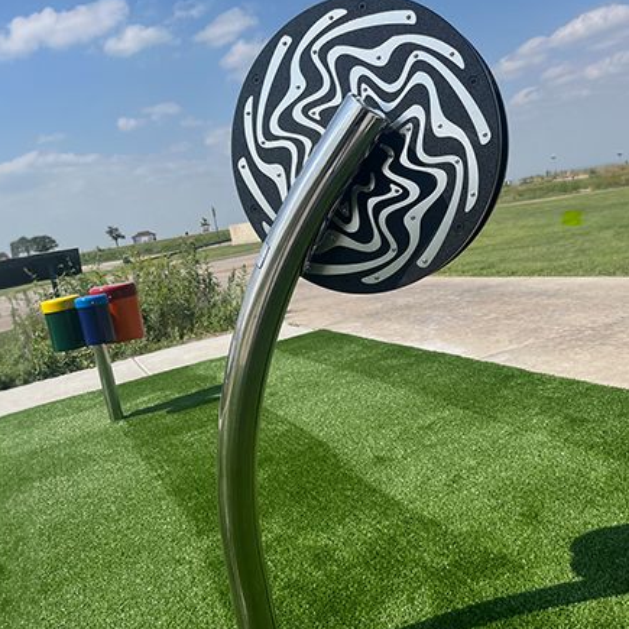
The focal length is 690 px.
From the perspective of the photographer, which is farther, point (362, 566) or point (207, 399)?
point (207, 399)

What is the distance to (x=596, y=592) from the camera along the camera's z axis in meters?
2.84

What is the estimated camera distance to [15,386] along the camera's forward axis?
10.1 metres

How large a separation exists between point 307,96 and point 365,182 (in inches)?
14.1

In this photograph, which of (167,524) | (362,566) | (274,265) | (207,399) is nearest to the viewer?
(274,265)

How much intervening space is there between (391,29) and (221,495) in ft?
5.13

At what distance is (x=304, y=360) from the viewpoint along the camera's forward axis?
795cm

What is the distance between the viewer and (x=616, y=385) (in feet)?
17.5

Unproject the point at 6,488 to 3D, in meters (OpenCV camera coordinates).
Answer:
(-2.40, 1.35, 5.52)

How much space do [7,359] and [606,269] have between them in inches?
375

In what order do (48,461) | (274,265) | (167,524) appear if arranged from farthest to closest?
(48,461) > (167,524) > (274,265)

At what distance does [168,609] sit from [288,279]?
2.02 m

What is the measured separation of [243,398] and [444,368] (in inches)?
185

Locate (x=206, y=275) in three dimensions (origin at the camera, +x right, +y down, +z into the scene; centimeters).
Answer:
(-193, -69, 1257)

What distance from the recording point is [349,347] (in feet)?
27.1

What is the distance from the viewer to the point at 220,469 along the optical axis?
2.29m

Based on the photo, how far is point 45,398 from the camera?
8.53 m

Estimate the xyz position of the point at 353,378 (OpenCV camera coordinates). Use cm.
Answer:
(39, 63, 682)

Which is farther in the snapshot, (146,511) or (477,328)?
(477,328)

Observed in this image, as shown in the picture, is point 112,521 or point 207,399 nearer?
point 112,521

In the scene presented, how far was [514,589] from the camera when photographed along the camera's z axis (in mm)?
2949

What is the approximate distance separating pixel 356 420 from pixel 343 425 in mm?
136

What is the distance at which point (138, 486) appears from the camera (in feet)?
16.3
